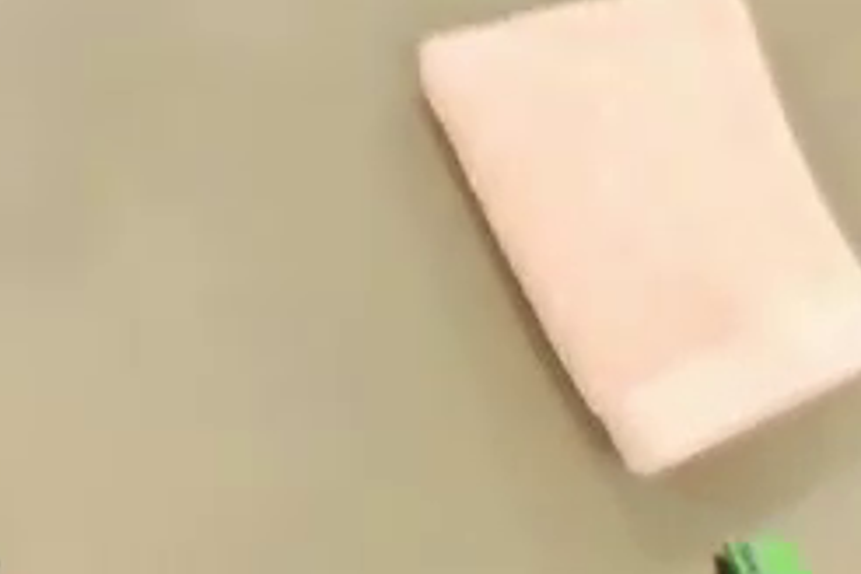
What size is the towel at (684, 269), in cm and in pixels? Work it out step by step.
Physical span ≈ 24.6 cm
Edges: (568, 4), (753, 424)
Span in pixels = sqrt((753 - 568)^2 + (424 - 4)^2) = 459 px
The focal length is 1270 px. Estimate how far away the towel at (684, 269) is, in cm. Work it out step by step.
Depth = focal length * physical span / span in pixels = 1270 * 24.6 / 459 = 68.1 cm
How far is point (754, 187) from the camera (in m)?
0.67
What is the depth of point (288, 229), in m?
0.67
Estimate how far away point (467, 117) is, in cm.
66.2
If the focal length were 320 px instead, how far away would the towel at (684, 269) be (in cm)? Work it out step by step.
Depth = focal length * physical span / span in pixels = 320 * 24.6 / 459 = 17.2 cm
